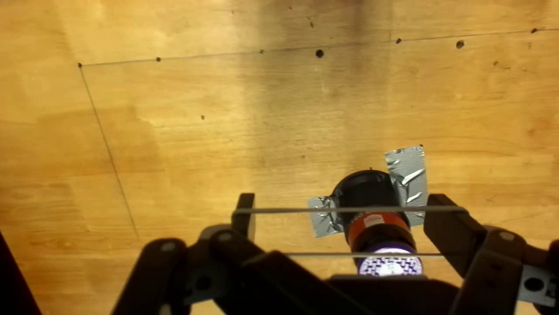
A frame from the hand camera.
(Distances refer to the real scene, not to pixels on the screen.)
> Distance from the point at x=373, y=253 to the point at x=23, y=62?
48.3 centimetres
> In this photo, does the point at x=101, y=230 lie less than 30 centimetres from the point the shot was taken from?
no
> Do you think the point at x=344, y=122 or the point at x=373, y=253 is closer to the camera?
the point at x=373, y=253
